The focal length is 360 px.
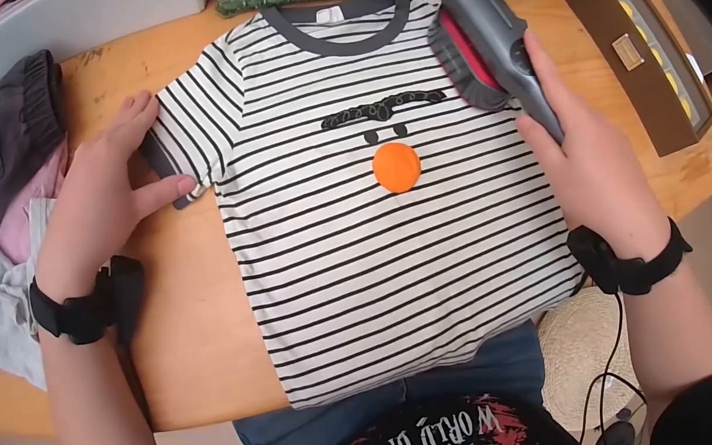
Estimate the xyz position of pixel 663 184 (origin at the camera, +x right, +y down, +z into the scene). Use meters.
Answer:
(0.418, -0.044, 0.363)

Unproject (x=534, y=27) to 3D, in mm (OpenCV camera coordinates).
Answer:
(226, -258, 382)

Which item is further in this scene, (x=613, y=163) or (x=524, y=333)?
(x=524, y=333)

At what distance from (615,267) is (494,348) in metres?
0.258

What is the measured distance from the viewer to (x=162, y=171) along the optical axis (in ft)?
0.951

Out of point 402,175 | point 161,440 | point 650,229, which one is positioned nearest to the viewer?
point 650,229

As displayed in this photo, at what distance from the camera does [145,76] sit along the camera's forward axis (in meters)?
0.301

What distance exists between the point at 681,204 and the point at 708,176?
0.409ft

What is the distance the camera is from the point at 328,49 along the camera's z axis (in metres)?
0.324

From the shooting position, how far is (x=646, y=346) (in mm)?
232

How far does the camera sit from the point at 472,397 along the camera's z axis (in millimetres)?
344

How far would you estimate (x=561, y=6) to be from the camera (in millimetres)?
383

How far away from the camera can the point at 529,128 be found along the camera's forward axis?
0.854 ft

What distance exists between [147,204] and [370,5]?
287mm

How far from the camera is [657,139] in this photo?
0.358 metres

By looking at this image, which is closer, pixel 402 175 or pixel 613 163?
pixel 613 163

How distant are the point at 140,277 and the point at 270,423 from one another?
27.0 cm

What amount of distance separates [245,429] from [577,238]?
0.472 m

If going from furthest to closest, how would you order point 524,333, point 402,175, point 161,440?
1. point 161,440
2. point 524,333
3. point 402,175

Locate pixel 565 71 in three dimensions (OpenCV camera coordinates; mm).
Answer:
(261, -193, 376)

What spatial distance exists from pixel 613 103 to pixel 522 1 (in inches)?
7.37

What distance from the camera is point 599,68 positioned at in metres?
0.374

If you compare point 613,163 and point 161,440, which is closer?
point 613,163
